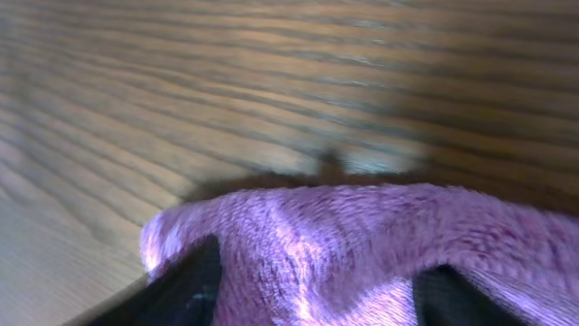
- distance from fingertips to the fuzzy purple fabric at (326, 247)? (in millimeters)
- 17 mm
